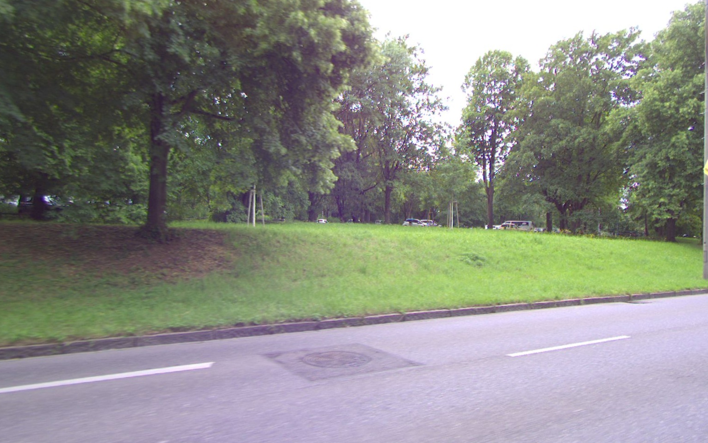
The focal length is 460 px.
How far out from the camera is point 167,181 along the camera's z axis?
12558mm

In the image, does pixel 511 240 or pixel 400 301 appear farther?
pixel 511 240

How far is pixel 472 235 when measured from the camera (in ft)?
64.2

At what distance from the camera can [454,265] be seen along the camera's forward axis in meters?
15.2

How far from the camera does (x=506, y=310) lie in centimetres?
1045

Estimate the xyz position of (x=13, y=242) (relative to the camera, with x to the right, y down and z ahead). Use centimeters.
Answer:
(-823, 49, 1062)

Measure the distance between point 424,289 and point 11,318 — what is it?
8.26 m

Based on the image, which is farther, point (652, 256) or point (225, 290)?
point (652, 256)

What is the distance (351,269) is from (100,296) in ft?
21.5

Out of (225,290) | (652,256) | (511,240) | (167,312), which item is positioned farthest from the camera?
(652,256)

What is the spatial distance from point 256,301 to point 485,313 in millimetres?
4928

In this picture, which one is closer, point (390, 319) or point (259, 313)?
point (259, 313)

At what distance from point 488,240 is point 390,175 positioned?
27209mm

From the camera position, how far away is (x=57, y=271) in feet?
32.3

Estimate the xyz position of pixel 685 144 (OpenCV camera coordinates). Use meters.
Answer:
(20.80, -4.64, 29.85)

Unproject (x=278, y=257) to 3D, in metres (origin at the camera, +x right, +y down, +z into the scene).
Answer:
(-2.16, 0.99, 12.87)

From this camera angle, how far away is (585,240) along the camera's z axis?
74.8 feet

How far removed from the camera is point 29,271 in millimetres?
9677

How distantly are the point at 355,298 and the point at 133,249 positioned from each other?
6.15 meters

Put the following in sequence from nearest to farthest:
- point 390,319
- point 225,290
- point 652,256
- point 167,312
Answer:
point 167,312, point 390,319, point 225,290, point 652,256

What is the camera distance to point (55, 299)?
8418 mm

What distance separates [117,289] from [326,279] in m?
4.84

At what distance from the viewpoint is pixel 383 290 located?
10483mm
